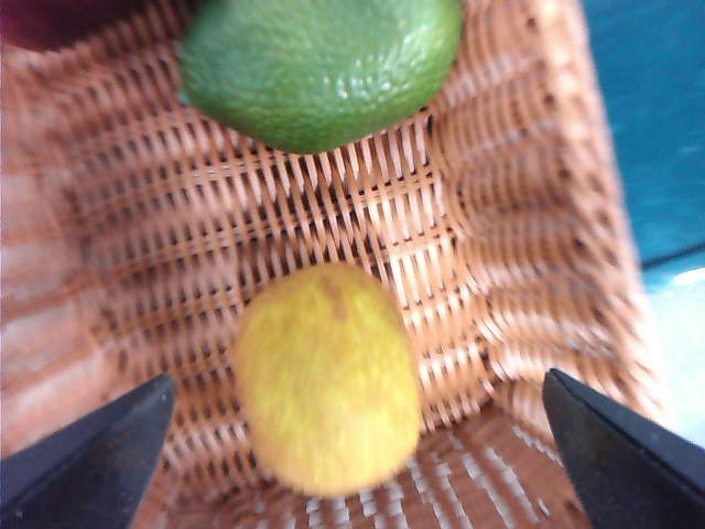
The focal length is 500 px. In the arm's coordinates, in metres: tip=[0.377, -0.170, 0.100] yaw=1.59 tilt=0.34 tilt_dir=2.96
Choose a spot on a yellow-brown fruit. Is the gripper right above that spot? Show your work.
Yellow-brown fruit: pixel (327, 380)
Spot straight below the gripper: (359, 366)
Offset right in the image ≈ -0.009 m
Offset up in the image ≈ -0.004 m
Image right, in the arm's axes = (cos(yaw), sin(yaw)) = (cos(1.59), sin(1.59)) = (-0.019, 1.000)
Image up, in the arm's axes = (-sin(yaw), cos(yaw)) = (-1.000, -0.019)
Move = offset right × image right + offset up × image up = -0.009 × (-0.019, 1.000) + (-0.004) × (-1.000, -0.019) = (0.004, -0.009) m
Target = tip + move = (0.377, -0.170) + (0.004, -0.009) = (0.381, -0.179) m
Distance to move = √(0.004² + (-0.009)²) = 0.010 m
Lined up (within 0.02 m)? 0.010 < 0.02, so yes
